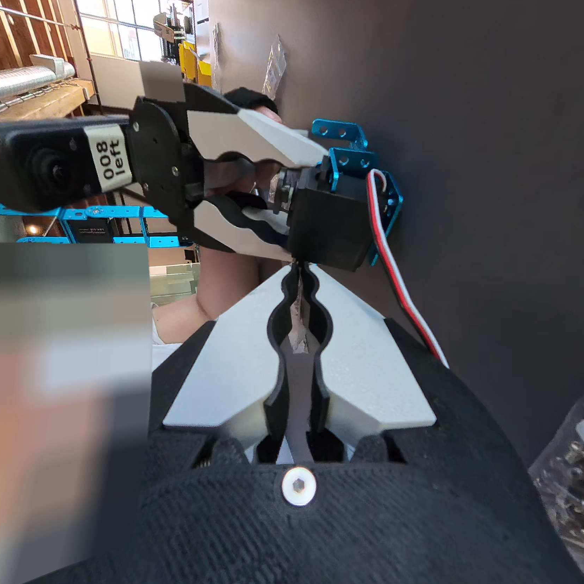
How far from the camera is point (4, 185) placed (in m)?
0.15

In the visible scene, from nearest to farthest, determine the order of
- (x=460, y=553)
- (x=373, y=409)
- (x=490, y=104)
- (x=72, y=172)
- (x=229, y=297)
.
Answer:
(x=460, y=553) → (x=373, y=409) → (x=490, y=104) → (x=72, y=172) → (x=229, y=297)

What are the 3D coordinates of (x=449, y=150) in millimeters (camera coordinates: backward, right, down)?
(-107, 62, -55)

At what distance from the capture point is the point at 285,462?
0.37m

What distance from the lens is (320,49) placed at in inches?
7.29

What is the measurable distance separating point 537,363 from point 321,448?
0.687 feet

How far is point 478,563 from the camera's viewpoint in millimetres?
41

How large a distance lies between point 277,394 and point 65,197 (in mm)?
182

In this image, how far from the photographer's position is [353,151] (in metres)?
0.12

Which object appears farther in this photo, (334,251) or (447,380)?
(334,251)

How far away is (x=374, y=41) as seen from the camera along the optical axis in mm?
138

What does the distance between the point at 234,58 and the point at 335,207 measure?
405 mm

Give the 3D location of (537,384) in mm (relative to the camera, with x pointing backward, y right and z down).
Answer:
(-88, 80, 30)

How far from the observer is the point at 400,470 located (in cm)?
5.2

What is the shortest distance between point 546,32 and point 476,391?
117 millimetres

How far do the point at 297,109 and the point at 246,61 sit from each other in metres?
0.18

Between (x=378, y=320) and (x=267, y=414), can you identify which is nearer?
(x=267, y=414)

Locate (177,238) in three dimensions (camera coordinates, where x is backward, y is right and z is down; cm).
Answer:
(-45.2, -17.8, -8.3)

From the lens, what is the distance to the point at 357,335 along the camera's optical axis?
0.290 feet

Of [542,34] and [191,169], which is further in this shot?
[191,169]

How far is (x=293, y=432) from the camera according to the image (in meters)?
0.34

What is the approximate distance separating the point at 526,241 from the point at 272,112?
182 mm

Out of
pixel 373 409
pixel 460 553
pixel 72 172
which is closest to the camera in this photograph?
pixel 460 553
